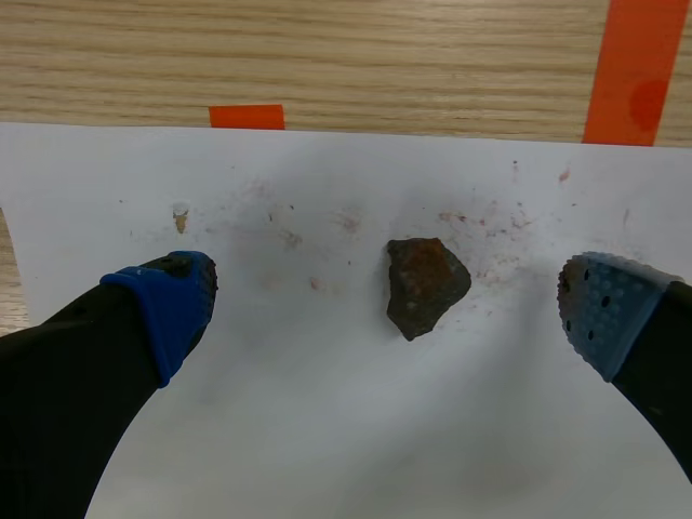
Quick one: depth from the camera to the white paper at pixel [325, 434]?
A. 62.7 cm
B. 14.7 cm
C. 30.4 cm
B
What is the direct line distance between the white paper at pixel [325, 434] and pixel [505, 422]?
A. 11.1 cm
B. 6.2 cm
B
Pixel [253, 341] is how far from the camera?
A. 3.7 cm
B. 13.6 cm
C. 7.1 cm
B
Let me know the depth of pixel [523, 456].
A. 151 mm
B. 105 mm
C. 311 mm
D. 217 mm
A
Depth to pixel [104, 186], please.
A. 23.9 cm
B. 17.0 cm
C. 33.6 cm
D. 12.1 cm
D
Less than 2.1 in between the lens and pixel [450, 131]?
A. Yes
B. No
B
